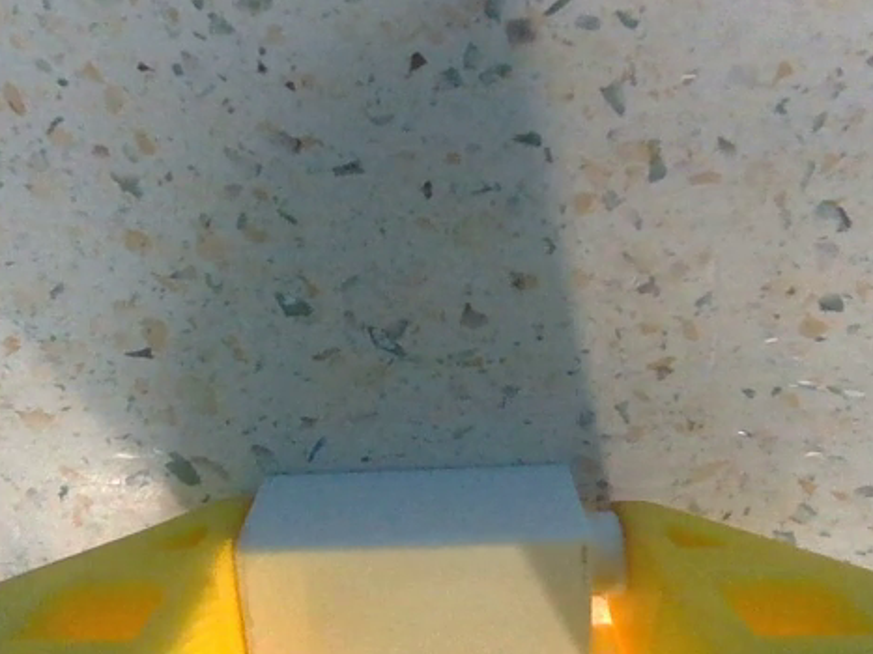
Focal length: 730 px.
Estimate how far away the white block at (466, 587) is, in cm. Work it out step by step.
Real span ≈ 3.8 cm
Endpoints: (240, 587), (589, 587)
Apparent span = 589 − 240 = 349 px
Distance = focal length × real span / apparent span = 730 × 3.8 / 349 = 7.9 cm
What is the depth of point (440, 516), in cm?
8.3
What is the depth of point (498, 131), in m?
0.082
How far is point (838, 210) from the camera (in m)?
0.083
